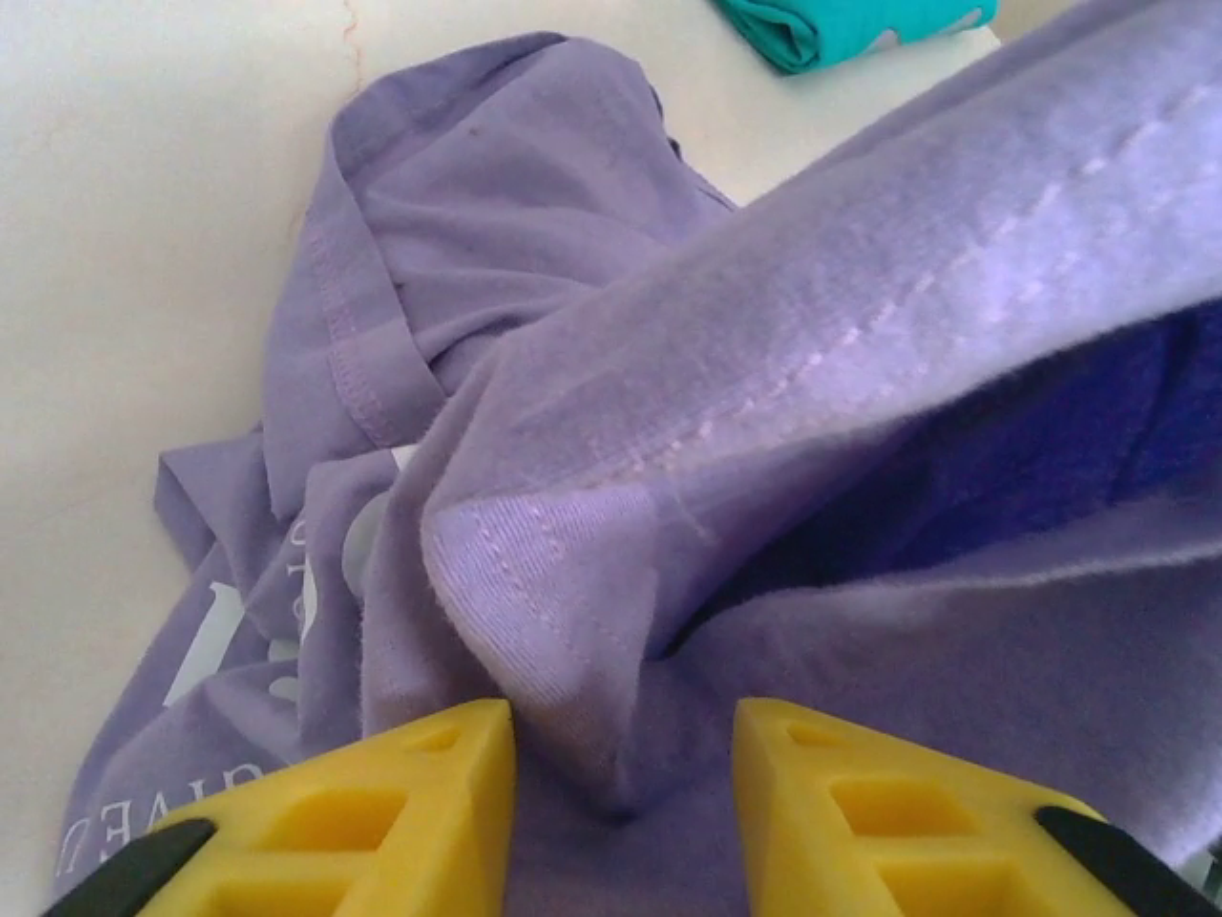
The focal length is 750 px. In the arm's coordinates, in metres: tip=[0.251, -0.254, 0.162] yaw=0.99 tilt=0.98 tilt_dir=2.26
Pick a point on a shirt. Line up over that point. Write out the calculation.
Shirt: pixel (554, 574)
Where the gripper would land: (613, 740)
Offset right in the image ~ -0.015 m
Offset up in the image ~ 0.015 m
Image right, in the arm's axes = (cos(yaw), sin(yaw)) = (cos(0.99), sin(0.99)) = (0.549, 0.836)
Image up, in the arm's axes = (-sin(yaw), cos(yaw)) = (-0.836, 0.549)
Move = offset right * image right + offset up * image up = -0.015 * (0.549, 0.836) + 0.015 * (-0.836, 0.549) = (-0.021, -0.004) m
New position = tip + move = (0.251, -0.254) + (-0.021, -0.004) = (0.230, -0.258) m
Distance to move = sqrt((-0.021)**2 + (-0.004)**2) = 0.021 m
Lined up before moving (within 0.02 m)? 0.021 >= 0.02, so no
